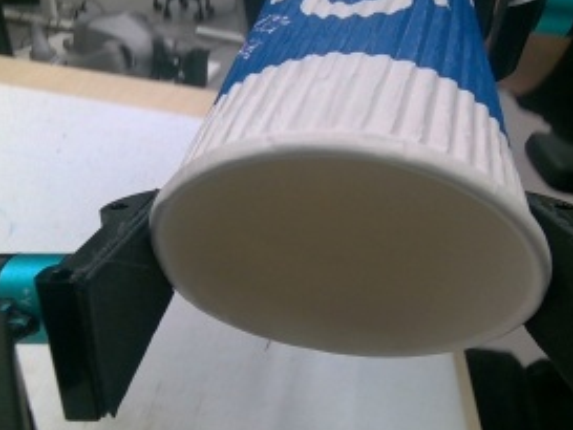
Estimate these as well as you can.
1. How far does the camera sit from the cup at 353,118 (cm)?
6.9 centimeters
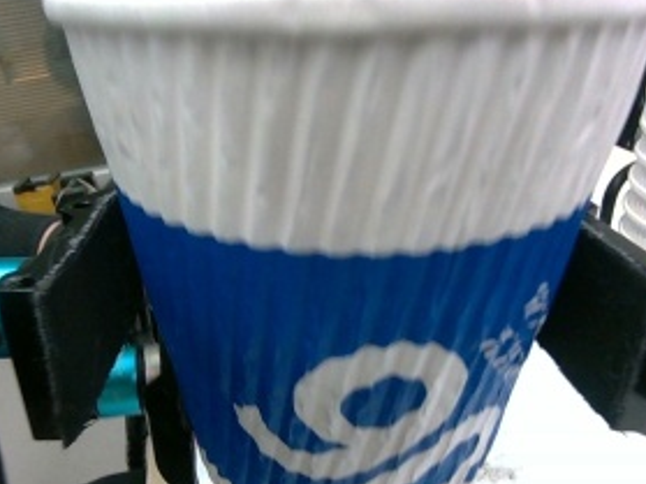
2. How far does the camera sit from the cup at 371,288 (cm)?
6.0 centimeters
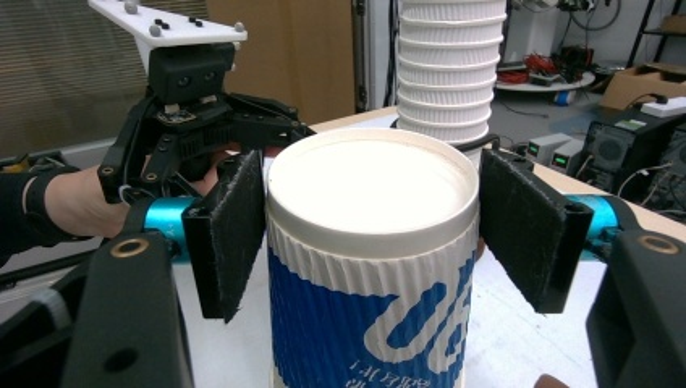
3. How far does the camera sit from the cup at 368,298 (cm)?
8.1 centimeters
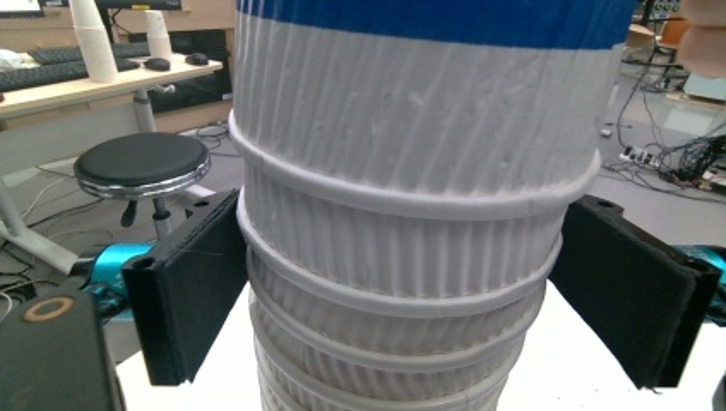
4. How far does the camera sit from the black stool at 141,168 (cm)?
91.8 centimeters
